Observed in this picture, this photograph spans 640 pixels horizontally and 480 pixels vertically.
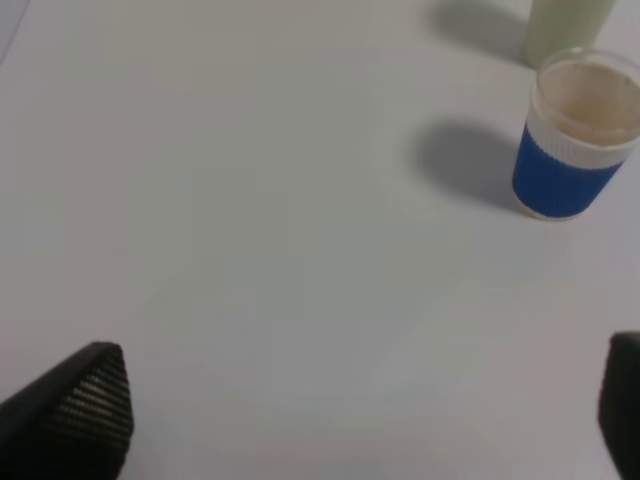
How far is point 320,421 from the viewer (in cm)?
33.9

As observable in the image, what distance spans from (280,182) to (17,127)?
20.7 cm

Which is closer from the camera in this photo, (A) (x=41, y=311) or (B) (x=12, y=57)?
(A) (x=41, y=311)

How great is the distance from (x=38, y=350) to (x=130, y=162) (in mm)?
149

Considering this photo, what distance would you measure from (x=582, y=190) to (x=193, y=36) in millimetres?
339

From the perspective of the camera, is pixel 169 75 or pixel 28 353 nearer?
pixel 28 353

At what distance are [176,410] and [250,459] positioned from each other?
5.1cm

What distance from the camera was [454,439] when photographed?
1.094 feet

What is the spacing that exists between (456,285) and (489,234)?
0.156ft

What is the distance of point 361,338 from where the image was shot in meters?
0.366

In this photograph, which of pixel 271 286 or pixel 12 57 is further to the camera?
pixel 12 57

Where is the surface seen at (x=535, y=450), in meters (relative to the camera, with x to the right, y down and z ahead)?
(0.113, 0.112, 0.330)

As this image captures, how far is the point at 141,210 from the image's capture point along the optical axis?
0.419 m

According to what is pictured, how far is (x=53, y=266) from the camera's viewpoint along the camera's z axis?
395 mm

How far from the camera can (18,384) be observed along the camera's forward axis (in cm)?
35.2

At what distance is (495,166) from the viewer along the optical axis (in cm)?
44.0

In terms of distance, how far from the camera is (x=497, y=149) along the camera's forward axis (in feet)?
1.472

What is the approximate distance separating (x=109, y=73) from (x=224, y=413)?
0.302 meters

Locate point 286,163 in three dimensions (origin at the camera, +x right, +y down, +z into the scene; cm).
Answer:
(-2.8, -5.9, 44.2)

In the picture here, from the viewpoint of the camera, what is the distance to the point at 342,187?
430mm

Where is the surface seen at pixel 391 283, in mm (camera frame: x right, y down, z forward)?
(42, 25, 387)
